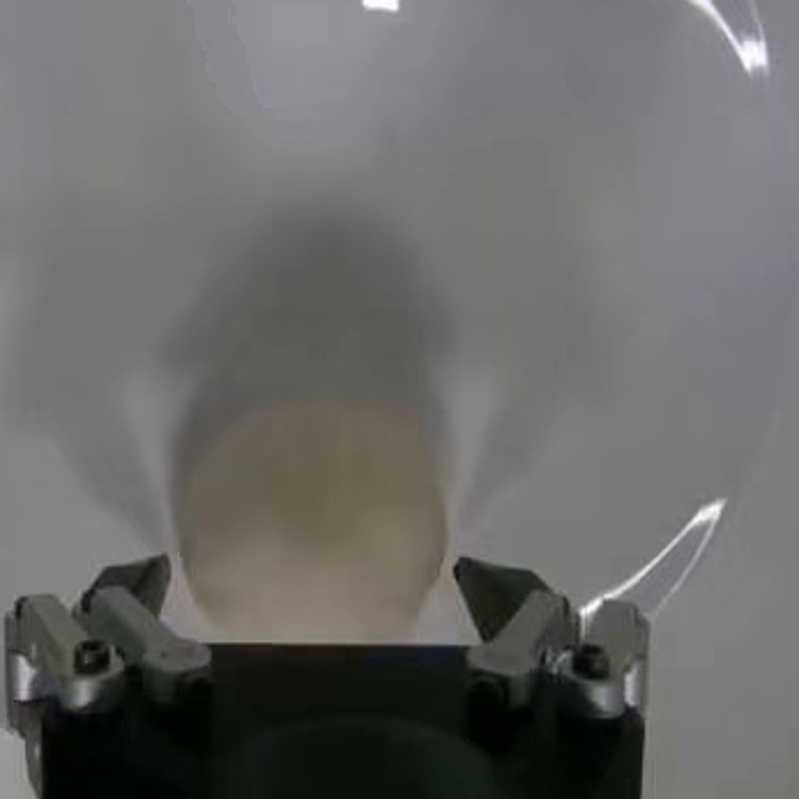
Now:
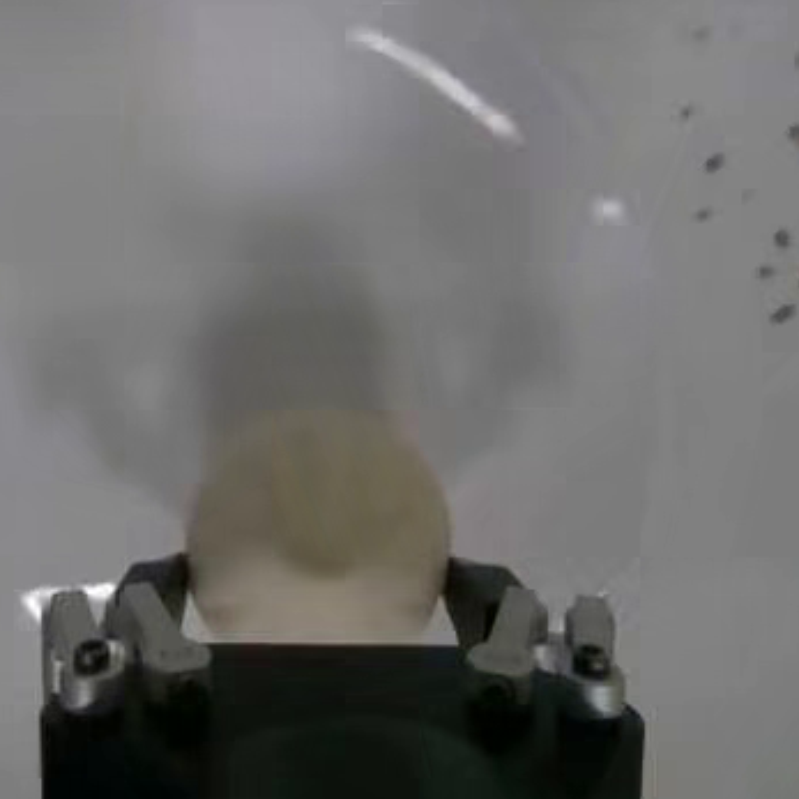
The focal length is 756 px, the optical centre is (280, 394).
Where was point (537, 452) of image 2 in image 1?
[645, 388]
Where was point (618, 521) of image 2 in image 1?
[724, 469]
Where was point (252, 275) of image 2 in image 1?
[355, 165]
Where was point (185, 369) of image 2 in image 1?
[274, 265]
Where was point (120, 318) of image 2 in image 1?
[207, 202]
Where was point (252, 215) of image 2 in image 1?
[361, 96]
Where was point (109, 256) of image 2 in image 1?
[199, 130]
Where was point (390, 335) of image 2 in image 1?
[500, 245]
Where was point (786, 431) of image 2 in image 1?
out of view
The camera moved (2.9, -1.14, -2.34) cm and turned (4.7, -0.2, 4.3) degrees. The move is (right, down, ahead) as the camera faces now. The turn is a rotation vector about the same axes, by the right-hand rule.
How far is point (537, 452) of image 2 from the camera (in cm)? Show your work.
In image 1: (645, 388)
Lens distortion: small
Corrected for the turn = (645, 388) rotated by (-4.7, 0.2, -4.3) degrees = (650, 423)
Shift in x = 650 - 537 = 113 px
Pixels from centre = 650 - 280 = 370 px
Depth = (focal length · move right - pixels from centre · move ahead) / shift = (756 · 2.9 - 370 · (-2.34)) / 113 = (2192.4 - (-865.8)) / 113 = 3058.2 / 113 = 27.1 cm
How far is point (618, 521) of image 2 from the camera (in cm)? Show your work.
In image 1: (724, 469)
Lens distortion: small
Corrected for the turn = (724, 469) rotated by (-4.7, 0.2, -4.3) degrees = (739, 498)
Shift in x = 739 - 618 = 121 px
Pixels from centre = 739 - 280 = 459 px
Depth = (focal length · move right - pixels from centre · move ahead) / shift = (756 · 2.9 - 459 · (-2.34)) / 121 = (2192.4 - (-1074.06)) / 121 = 3266.46 / 121 = 27.0 cm
